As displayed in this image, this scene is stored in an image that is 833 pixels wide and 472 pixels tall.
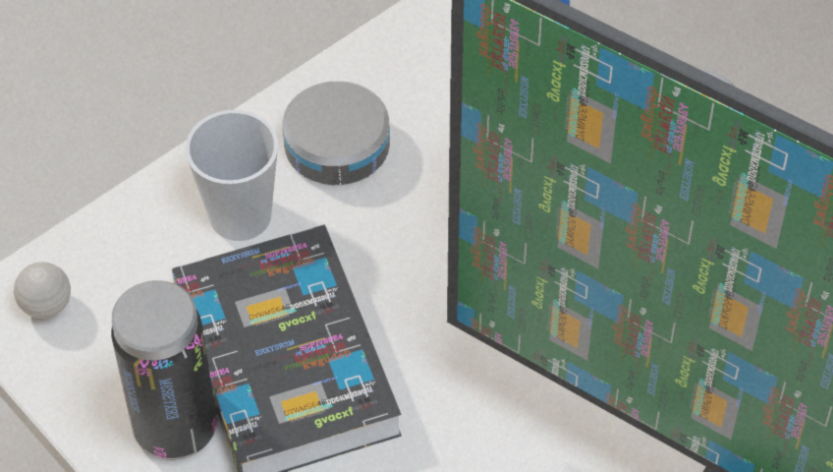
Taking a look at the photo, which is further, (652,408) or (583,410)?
(583,410)

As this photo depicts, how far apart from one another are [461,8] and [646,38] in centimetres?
159.1

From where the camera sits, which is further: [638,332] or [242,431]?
[242,431]

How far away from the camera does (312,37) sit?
2782mm

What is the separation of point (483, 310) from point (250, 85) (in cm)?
133.4

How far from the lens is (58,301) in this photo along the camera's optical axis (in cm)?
158.6

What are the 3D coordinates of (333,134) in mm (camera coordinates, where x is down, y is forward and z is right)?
(-80, 1666, -65)

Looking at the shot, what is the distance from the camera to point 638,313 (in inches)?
52.70

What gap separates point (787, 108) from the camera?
2.71 meters

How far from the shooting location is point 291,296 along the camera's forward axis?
5.192ft

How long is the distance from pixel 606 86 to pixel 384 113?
1.668ft

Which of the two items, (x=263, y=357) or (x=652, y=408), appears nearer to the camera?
(x=652, y=408)

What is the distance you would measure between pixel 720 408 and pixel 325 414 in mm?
307

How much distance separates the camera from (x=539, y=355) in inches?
57.15

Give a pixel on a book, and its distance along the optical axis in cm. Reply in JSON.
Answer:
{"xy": [289, 354], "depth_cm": 155.3}

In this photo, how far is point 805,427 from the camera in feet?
4.33

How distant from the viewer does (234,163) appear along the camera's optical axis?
5.415 feet

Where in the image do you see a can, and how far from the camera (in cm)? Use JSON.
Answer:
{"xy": [336, 133], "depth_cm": 166.7}

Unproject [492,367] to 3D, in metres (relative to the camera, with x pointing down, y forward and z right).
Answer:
(0.098, 1.584, 0.057)
